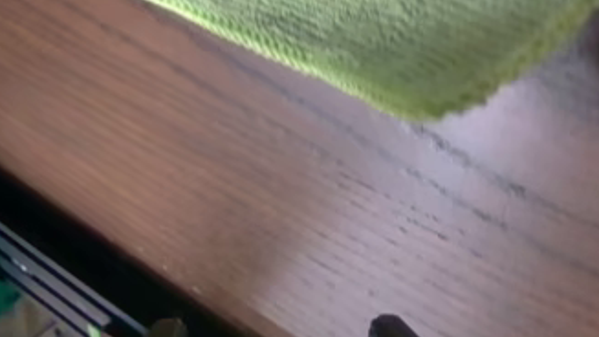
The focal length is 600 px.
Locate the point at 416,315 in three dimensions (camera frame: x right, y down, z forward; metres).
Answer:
(0.033, 0.042, 0.172)

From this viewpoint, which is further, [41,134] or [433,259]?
[41,134]

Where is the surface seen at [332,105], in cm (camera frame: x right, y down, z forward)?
(0.8, -1.5, 14.4)

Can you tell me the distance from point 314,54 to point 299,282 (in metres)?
0.09

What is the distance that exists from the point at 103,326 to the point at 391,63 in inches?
7.79

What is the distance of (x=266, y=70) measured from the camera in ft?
0.49

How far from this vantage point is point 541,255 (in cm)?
13.6

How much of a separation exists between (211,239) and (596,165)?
0.13 metres

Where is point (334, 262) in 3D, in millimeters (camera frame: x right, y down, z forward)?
(10, 28, 178)

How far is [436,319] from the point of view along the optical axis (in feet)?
0.55

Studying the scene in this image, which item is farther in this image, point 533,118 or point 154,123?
point 154,123

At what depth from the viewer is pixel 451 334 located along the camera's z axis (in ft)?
0.55

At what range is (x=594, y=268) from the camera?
0.13m

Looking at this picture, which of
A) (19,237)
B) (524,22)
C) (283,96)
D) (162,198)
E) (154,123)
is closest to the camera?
(524,22)

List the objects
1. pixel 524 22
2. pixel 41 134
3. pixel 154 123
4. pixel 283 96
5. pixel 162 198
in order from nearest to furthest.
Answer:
1. pixel 524 22
2. pixel 283 96
3. pixel 154 123
4. pixel 162 198
5. pixel 41 134

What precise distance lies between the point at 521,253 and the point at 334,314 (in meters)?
0.07

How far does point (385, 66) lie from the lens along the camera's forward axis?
124mm

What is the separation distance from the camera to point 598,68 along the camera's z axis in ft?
0.35

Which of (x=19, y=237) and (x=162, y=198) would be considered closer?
(x=162, y=198)

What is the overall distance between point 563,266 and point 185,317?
0.514ft

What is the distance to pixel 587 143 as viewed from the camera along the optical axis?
4.52 inches

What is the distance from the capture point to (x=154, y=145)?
0.643ft
